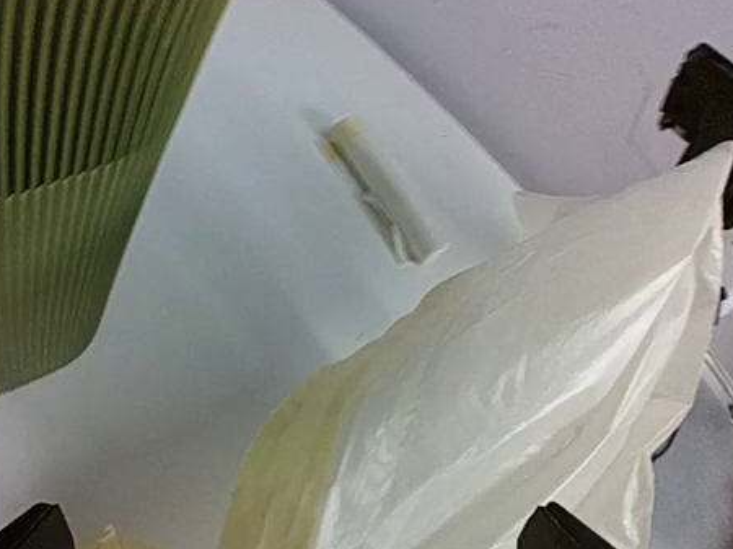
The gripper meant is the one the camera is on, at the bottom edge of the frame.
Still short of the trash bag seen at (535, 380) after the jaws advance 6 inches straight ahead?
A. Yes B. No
B

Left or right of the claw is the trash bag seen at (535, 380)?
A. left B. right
B

